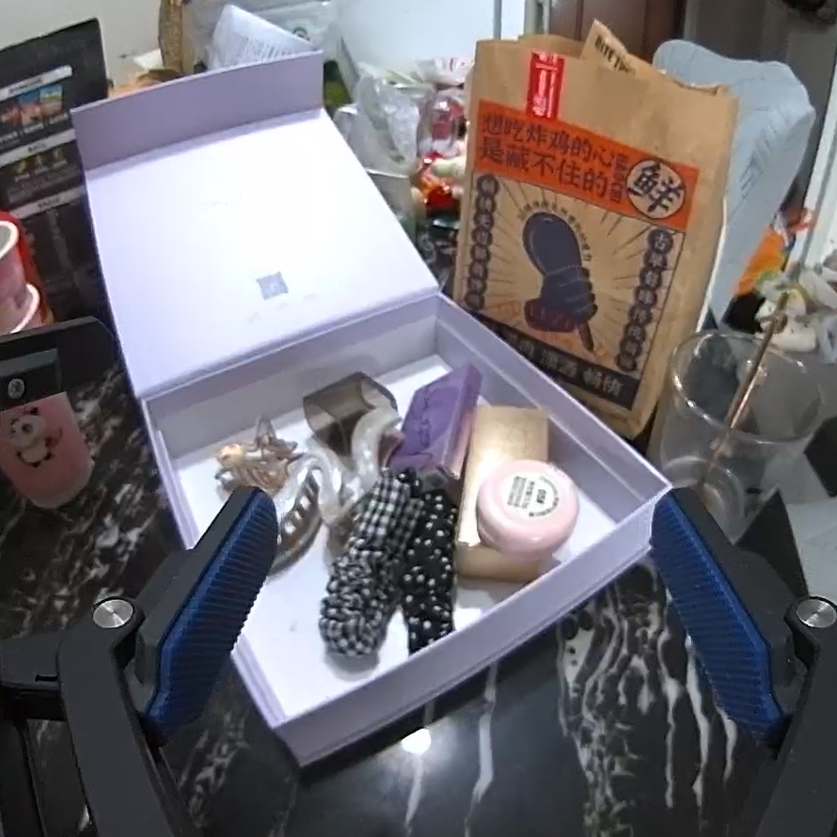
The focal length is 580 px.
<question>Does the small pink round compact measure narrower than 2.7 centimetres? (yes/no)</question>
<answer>No</answer>
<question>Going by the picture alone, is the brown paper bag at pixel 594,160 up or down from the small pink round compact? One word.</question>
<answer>Up</answer>
